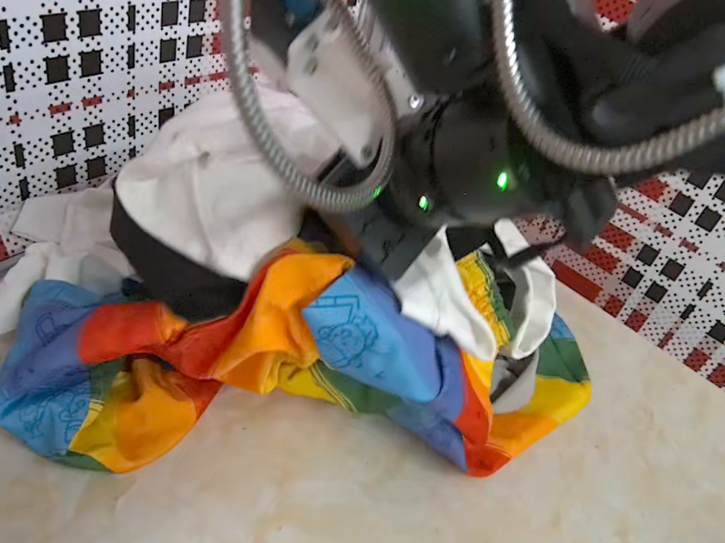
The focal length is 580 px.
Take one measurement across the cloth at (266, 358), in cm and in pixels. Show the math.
True size ≈ 48.9 cm
Edge pixels: (7, 356), (582, 362)
Size in pixels = √((582 − 7)² + (362 − 356)²) = 575 px
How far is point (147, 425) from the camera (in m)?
0.392
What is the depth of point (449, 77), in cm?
21.4
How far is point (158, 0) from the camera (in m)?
0.524
